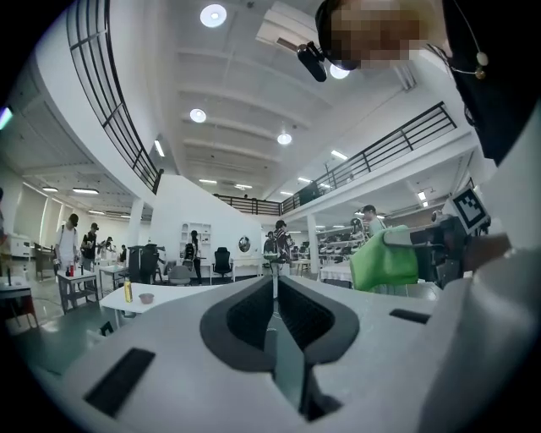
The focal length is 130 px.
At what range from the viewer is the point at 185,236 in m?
3.293

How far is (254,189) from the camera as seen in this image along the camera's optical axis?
6769 mm

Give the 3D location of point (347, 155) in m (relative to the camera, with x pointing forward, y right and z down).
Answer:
(4.013, 2.701, -2.147)

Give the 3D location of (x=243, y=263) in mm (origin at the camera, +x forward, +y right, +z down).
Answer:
(3881, -920, 1582)

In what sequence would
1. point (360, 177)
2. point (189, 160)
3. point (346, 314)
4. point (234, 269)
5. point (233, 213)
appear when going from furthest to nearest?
1. point (189, 160)
2. point (233, 213)
3. point (234, 269)
4. point (360, 177)
5. point (346, 314)

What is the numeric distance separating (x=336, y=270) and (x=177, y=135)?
20.543 ft

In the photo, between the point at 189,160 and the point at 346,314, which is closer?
the point at 346,314

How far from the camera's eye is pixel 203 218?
3.718m

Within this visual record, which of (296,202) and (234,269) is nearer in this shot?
(234,269)

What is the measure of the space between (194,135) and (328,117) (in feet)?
17.067

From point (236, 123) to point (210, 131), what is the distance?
1.078 meters

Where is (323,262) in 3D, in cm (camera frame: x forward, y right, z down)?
(408.1, 175.1, 167.7)

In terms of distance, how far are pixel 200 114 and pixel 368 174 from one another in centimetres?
486.8

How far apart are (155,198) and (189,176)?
100.42 inches

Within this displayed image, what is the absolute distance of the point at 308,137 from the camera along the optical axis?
453.7 centimetres

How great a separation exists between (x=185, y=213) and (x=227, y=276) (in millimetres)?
2338

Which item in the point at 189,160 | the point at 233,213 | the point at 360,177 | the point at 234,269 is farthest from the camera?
the point at 189,160

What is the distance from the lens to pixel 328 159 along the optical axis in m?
4.576

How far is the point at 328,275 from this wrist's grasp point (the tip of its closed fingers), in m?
1.919

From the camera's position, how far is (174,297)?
735 millimetres

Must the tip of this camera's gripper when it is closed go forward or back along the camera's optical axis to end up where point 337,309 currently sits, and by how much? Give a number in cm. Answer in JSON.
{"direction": "back", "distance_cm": 5.6}

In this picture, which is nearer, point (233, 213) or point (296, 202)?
point (233, 213)

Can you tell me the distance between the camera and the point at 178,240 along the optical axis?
317.8 centimetres

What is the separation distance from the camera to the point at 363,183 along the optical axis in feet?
9.332

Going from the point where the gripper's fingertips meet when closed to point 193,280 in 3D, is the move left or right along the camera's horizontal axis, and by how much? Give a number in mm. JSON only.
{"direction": "left", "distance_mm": 2056}

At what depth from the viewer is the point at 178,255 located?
305.9 cm

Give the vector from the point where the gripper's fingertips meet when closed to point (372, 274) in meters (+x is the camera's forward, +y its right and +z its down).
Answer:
(0.076, 0.175, 0.058)
